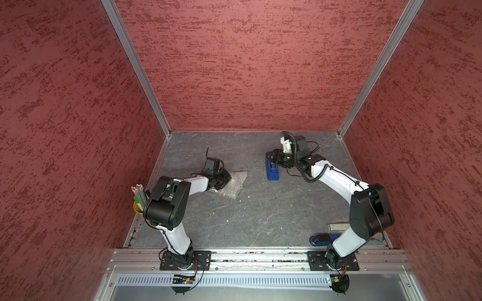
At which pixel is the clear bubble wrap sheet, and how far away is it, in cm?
(231, 189), 91.3 cm
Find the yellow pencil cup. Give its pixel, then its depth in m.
(137, 209), 0.816 m
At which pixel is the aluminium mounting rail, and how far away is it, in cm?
(222, 259), 76.9 cm
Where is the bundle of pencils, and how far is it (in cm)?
(140, 197), 78.6 cm
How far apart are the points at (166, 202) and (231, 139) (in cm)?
73.3
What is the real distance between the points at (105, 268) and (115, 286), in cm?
8.3
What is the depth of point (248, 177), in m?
0.995
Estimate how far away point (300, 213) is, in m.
0.887
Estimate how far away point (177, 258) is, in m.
0.658
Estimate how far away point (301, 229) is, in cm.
84.2
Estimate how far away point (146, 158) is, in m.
1.028
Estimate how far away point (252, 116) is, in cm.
116.5
